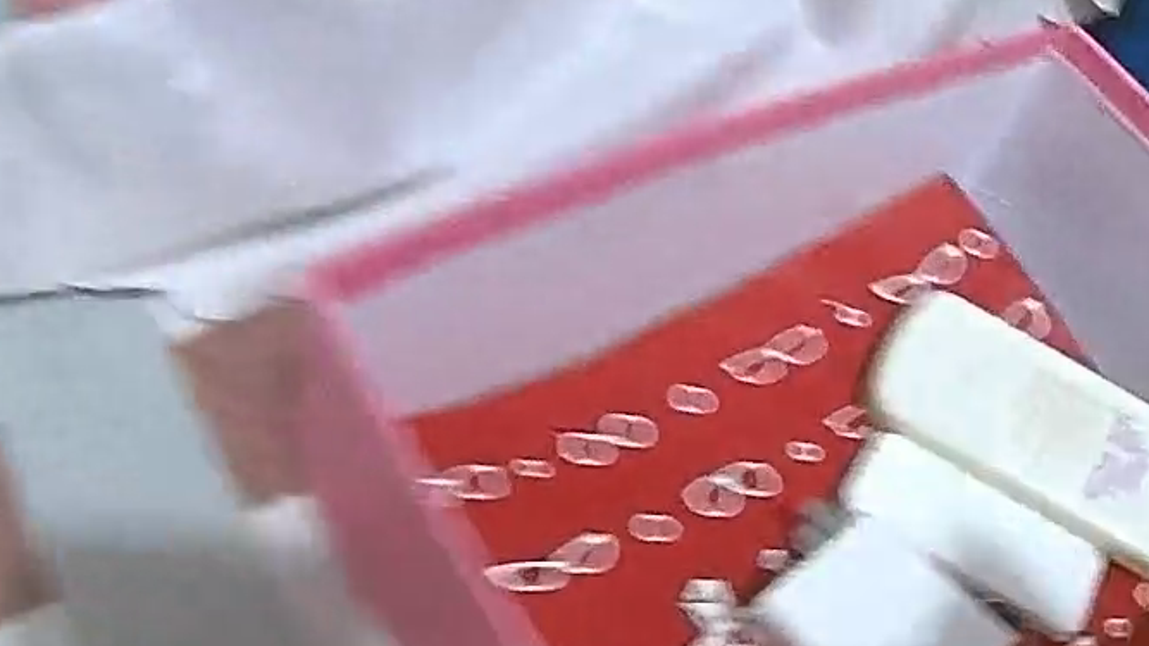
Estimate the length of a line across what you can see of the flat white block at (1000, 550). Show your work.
Actual size ≈ 8.7 cm
Edges: (855, 467), (1093, 603)
Apparent size = √((1093 - 855)² + (603 - 467)²) = 274 px
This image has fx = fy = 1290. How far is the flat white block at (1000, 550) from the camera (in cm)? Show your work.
Distance = focal length × actual size / apparent size = 1290 × 8.7 / 274 = 41.0 cm
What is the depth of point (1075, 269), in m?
0.465
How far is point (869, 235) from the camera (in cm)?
45.0
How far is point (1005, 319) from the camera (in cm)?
44.7
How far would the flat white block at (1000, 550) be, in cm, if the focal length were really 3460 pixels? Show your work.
Distance = focal length × actual size / apparent size = 3460 × 8.7 / 274 = 109.9 cm
